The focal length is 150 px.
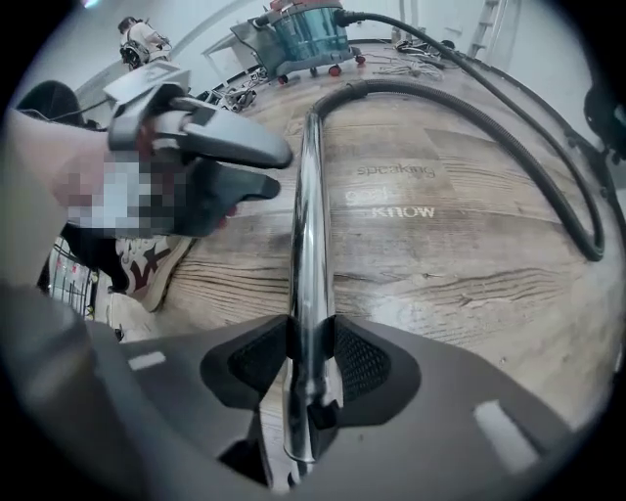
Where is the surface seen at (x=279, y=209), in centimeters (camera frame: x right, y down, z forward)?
(-5.4, -5.7, 22.3)

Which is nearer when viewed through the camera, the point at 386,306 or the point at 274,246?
the point at 386,306

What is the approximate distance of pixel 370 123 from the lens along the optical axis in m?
0.241

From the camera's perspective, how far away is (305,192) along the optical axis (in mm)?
131

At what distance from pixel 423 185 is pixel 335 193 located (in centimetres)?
12.8

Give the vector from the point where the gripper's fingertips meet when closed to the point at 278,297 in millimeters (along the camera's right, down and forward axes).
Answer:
(-38, 11, 71)

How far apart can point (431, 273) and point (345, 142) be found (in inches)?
9.92

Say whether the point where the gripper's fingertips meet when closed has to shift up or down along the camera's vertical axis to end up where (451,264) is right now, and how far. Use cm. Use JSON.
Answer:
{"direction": "up", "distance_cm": 3.2}

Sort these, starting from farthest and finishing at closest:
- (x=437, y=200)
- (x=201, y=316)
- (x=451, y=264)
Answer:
(x=201, y=316) → (x=437, y=200) → (x=451, y=264)

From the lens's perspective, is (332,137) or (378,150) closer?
(378,150)

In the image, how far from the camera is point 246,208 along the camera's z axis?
24.3 cm

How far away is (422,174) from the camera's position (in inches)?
7.10

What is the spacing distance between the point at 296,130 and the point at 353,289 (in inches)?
13.73

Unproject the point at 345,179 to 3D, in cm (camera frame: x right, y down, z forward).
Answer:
(4.8, -10.1, 20.9)

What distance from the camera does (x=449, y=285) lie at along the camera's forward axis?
0.129 m

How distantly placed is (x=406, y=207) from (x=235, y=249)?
25.7 centimetres

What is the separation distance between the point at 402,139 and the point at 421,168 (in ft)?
0.258

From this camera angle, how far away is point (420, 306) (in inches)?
5.15

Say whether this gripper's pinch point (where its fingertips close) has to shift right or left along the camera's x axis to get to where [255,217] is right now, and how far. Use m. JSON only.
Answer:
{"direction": "left", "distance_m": 0.088}

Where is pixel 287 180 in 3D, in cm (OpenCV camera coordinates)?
(-4.6, -11.3, 23.9)

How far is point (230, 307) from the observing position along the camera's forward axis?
0.190 meters

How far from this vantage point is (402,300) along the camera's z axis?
13.8 centimetres

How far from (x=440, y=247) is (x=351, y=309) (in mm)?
129

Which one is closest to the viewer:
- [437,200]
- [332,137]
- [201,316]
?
[437,200]

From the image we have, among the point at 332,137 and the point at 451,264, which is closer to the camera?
the point at 451,264

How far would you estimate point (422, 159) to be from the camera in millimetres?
188

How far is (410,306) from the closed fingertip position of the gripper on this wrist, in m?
0.112
